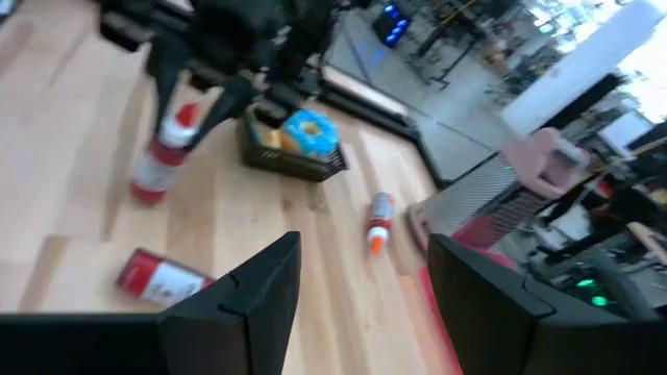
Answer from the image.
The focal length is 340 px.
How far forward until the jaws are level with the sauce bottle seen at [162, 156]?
19.0 centimeters

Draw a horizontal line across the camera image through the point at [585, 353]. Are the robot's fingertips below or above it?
above

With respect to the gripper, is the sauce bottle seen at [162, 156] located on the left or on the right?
left

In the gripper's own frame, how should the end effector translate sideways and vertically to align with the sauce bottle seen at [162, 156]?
left 16.2 centimeters, down 2.2 centimeters

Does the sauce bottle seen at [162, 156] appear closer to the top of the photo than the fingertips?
yes

